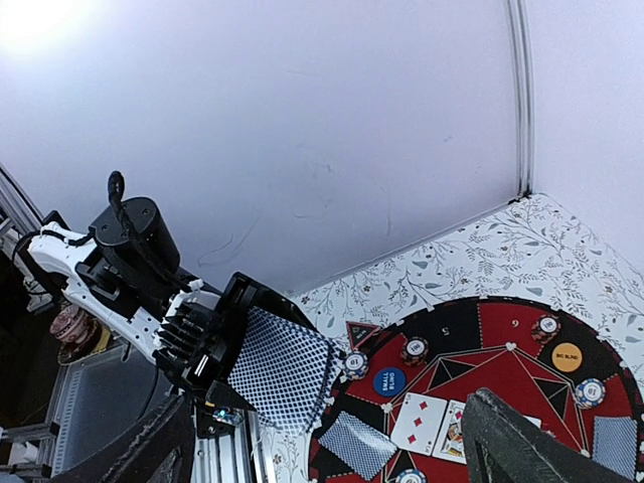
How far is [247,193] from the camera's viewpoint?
61.0cm

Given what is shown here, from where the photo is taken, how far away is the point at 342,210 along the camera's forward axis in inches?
26.53

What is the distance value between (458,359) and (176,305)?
429 mm

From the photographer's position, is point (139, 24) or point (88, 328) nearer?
point (139, 24)

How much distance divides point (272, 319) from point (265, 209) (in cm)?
43.4

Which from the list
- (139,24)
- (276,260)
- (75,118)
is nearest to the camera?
(139,24)

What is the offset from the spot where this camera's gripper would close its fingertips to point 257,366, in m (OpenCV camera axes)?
(-0.048, 0.037, 0.134)

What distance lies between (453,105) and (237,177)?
1.397 feet

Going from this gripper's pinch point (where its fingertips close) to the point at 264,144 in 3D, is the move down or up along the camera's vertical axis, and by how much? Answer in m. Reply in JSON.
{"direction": "up", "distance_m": 0.215}

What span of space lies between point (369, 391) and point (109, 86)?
2.085 feet

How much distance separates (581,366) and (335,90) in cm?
58.2

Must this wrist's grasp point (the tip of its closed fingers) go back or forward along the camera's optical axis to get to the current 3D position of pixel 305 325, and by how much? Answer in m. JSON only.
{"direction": "forward", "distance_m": 0.156}

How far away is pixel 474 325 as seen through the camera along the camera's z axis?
1.646ft

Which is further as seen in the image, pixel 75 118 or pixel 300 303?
pixel 300 303

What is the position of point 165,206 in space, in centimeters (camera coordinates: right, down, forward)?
(-29.2, -6.0, 58.6)

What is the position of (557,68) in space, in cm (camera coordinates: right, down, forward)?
(42.9, -31.2, 47.2)

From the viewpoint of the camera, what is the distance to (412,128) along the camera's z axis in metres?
0.60

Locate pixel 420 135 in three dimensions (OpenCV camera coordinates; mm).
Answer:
(183, -198, 614)

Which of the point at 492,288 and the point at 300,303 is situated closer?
the point at 492,288

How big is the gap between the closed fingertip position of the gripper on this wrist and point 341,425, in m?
0.41

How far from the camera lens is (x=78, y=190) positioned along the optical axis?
52.6 centimetres

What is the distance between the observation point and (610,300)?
430 millimetres

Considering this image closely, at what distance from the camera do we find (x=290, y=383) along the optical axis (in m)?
0.20

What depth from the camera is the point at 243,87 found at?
1.645 feet

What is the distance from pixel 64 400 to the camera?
616 mm

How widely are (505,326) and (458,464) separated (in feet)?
0.75

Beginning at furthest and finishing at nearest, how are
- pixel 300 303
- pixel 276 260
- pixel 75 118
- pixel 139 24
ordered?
pixel 276 260 > pixel 300 303 > pixel 75 118 > pixel 139 24
